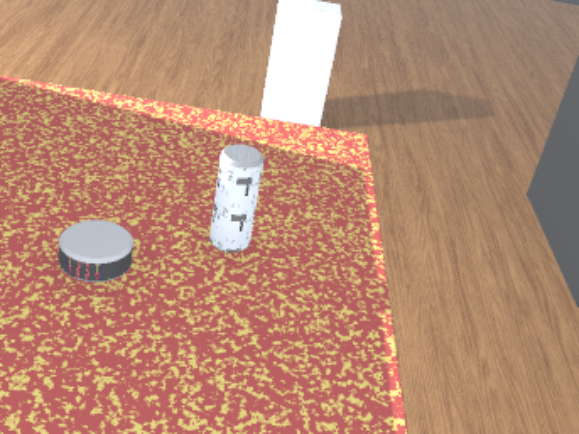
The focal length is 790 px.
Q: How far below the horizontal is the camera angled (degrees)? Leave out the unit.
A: 33
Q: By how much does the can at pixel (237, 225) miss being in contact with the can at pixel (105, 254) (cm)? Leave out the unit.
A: 11
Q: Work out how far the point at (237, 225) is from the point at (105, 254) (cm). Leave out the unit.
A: 17
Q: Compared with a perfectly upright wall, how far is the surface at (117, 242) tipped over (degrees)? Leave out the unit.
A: 89
